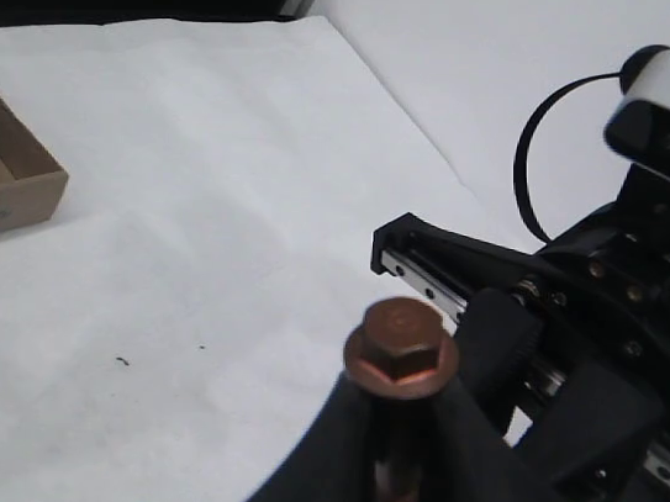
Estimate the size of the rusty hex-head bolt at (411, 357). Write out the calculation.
Actual size ≈ 1.7 cm
Endpoints: (361, 324), (447, 381)
Size in the image = sqrt((447 - 361)^2 + (381 - 324)^2) = 103 px
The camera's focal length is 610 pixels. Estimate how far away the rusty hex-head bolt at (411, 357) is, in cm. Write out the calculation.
Distance from the camera = focal length * actual size / size in the image = 610 * 1.7 / 103 = 10.1 cm
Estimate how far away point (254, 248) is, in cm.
52.6
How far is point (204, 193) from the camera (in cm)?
52.7
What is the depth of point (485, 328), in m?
0.181
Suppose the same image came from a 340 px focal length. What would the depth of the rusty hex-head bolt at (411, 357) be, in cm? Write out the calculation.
Distance from the camera = focal length * actual size / size in the image = 340 * 1.7 / 103 = 5.6 cm
